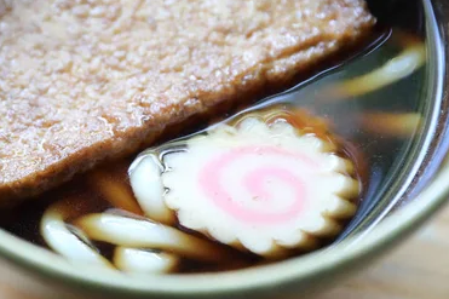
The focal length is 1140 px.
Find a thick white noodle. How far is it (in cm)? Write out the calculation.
Pixel: (148, 236)
Opposite edges: (76, 220), (228, 253)
Size in pixels = √((228 − 76)² + (253 − 220)²) = 156 px
Physical size ≈ 3.3 cm
Depth = focal length × physical size ÷ size in pixels = 1140 × 3.3 ÷ 156 = 24.1 cm
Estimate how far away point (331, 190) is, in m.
0.244
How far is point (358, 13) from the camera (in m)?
0.265
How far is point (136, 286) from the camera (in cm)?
18.9
